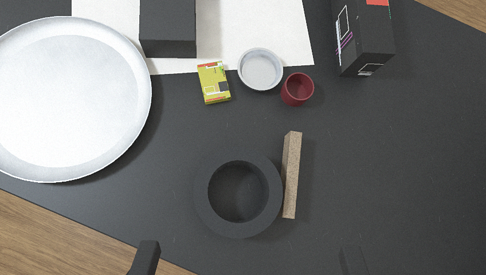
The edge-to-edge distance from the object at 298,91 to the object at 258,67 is 7 mm.
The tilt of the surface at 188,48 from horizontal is 90°.
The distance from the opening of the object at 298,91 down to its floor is 27 mm.
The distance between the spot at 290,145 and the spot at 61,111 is 314 mm.
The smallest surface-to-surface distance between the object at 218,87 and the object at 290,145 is 96 mm.
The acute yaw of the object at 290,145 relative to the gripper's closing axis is 83°.
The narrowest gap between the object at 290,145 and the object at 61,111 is 194 mm.
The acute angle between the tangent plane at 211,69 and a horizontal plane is 0°.
